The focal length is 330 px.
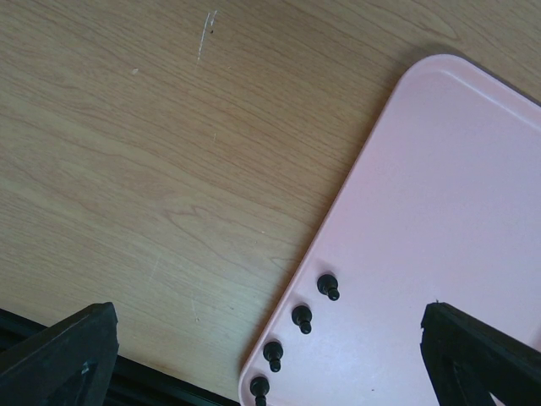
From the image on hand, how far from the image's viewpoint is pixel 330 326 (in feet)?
0.85

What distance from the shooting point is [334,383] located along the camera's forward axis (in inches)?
10.57

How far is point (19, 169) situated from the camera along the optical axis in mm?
226

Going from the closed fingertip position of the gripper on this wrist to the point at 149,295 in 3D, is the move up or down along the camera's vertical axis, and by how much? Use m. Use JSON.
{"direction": "down", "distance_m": 0.034}

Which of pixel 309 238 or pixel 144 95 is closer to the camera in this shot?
pixel 144 95

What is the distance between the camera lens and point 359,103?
0.772 feet

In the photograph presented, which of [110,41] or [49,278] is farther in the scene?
[49,278]

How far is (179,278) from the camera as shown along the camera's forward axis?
0.25m

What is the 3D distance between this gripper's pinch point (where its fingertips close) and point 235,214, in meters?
0.15

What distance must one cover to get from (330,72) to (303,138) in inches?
1.92

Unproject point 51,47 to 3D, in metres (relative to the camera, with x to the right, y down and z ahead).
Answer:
(-0.142, -0.103, 0.215)

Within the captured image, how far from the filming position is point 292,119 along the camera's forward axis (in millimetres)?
234

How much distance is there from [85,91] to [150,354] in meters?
0.20

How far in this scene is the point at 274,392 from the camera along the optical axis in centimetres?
26.5

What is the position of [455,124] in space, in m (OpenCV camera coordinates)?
(0.138, -0.059, 0.241)

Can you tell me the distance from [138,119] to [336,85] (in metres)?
0.14

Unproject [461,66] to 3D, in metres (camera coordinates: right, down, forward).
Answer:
(0.137, -0.098, 0.231)

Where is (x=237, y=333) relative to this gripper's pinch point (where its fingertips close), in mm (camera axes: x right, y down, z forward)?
(-24, 66, 162)

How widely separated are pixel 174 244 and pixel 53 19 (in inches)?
6.61

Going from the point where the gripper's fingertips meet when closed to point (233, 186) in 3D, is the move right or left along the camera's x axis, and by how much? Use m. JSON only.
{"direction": "left", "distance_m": 0.025}

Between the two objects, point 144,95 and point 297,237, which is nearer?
point 144,95

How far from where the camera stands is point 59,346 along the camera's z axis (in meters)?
0.07

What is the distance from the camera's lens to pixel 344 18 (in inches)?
8.85

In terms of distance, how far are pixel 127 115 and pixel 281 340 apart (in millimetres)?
201

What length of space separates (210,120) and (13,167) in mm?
140
